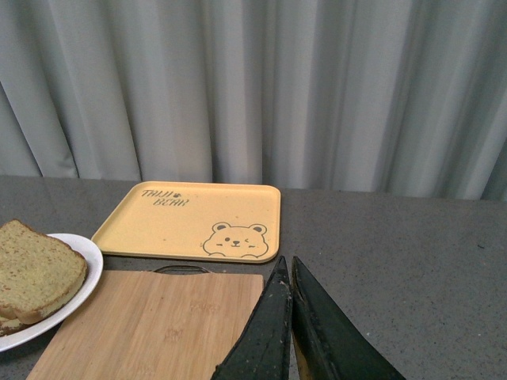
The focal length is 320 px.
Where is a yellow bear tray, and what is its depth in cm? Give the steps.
Position in the image: (214, 222)
Endpoints: (109, 217), (279, 225)
Size in pixels = √((279 − 109)² + (225 − 217)²) = 170 px
Real size ≈ 31.5 cm
Distance from the camera = focal length × real size / size in pixels = 320 × 31.5 / 170 = 59.3 cm
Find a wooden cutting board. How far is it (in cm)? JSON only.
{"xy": [146, 324], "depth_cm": 37.3}
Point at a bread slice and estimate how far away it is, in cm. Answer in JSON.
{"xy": [43, 272], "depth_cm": 38.9}
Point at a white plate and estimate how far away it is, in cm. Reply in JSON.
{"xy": [80, 243], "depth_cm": 47.7}
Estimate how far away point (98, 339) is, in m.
0.358
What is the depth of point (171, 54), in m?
0.553
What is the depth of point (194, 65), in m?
0.575
